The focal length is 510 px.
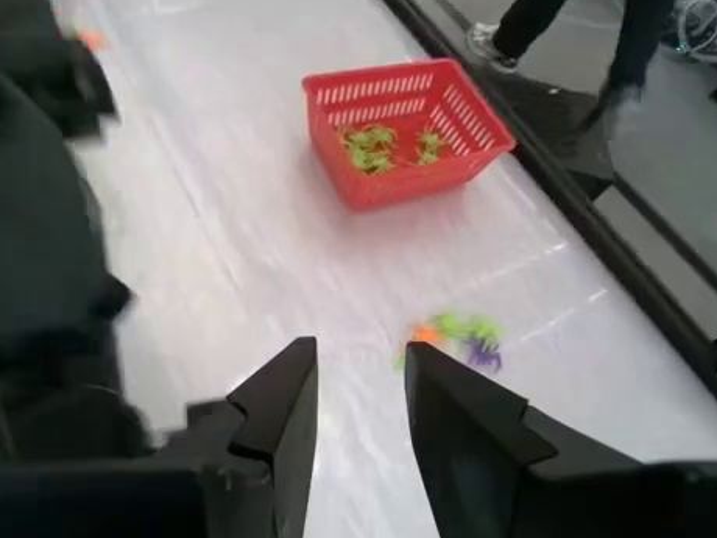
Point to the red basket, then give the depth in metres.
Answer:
(406, 122), 0.474 metres

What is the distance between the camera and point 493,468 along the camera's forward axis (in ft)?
0.21

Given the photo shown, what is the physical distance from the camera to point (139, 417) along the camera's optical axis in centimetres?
15.3

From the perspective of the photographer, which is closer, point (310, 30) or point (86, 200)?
point (86, 200)

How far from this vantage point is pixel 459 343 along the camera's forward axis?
14.73 inches

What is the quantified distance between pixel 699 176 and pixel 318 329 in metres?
2.16

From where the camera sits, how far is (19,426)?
0.420 feet

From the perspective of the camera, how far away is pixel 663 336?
42.9cm

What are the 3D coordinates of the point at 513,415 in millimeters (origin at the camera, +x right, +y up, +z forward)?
(21, -20, 72)

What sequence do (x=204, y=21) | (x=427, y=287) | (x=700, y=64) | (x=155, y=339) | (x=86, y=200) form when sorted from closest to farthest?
(x=86, y=200) → (x=155, y=339) → (x=427, y=287) → (x=204, y=21) → (x=700, y=64)

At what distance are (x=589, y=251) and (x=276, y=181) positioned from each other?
281mm

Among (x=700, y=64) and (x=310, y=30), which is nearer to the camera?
(x=310, y=30)

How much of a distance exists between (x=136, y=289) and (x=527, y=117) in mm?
854

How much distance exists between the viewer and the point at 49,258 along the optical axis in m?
0.12

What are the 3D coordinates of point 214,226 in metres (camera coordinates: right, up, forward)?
(-0.108, 0.031, 0.371)

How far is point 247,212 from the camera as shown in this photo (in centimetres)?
38.5

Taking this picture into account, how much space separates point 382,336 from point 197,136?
22.4 cm

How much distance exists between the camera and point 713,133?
7.229 ft
